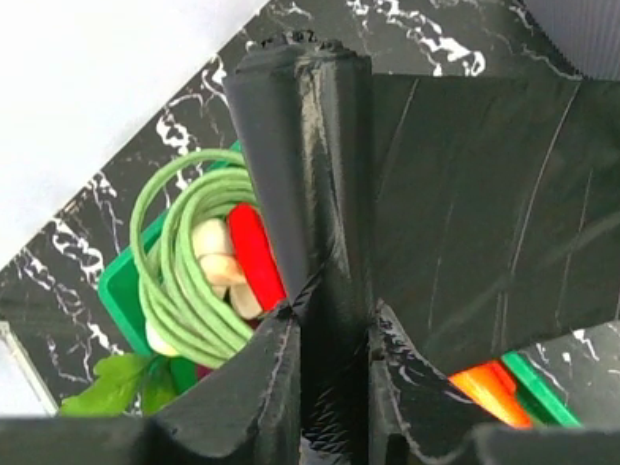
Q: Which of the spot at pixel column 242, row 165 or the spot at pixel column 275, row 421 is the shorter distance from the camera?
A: the spot at pixel column 275, row 421
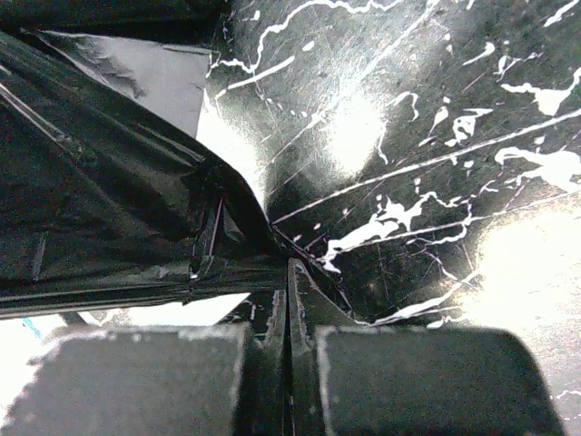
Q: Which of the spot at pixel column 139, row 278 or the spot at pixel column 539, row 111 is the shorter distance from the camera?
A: the spot at pixel column 539, row 111
